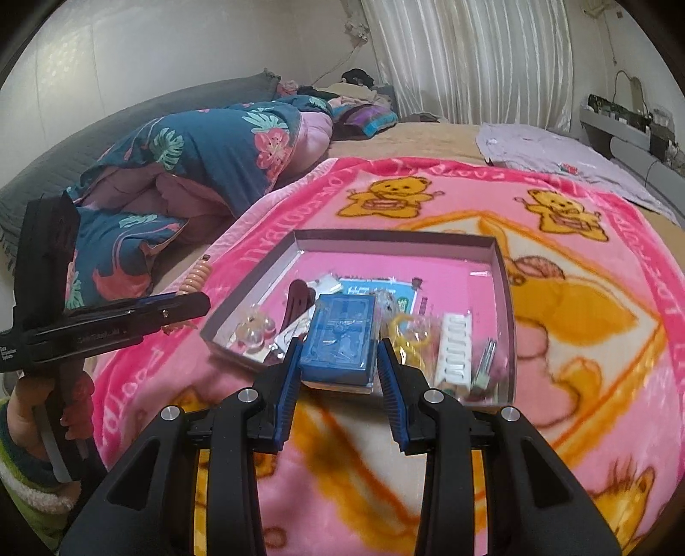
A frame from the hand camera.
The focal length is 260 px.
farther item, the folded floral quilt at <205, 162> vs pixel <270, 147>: Pixel <270, 147>.
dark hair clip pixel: <297, 299>
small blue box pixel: <338, 337>
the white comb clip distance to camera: 184 millimetres.
